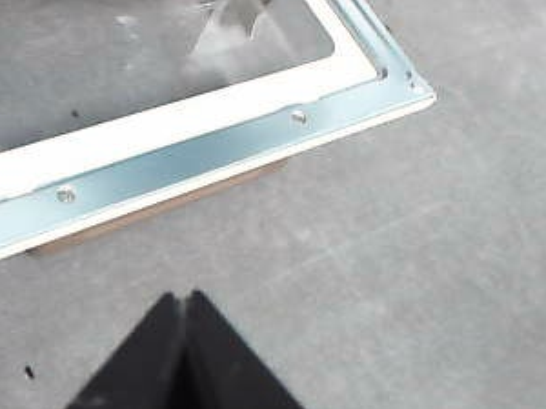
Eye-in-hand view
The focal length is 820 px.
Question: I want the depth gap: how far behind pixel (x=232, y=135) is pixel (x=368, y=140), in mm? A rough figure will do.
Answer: 92 millimetres

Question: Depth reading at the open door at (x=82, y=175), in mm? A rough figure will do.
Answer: 327 millimetres

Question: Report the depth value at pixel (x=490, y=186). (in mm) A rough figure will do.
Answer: 484 millimetres

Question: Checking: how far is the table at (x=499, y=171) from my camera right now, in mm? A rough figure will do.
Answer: 493 millimetres

